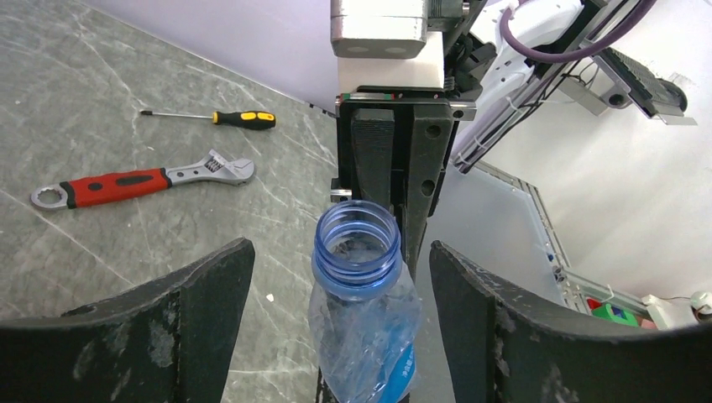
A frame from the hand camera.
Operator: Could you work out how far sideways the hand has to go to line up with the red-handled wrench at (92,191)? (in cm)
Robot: 29.7 cm left or so.
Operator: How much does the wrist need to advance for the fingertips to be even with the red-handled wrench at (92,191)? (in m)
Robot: The red-handled wrench at (92,191): 0.187 m.
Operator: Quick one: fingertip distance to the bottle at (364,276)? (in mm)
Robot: About 26 mm straight-line.
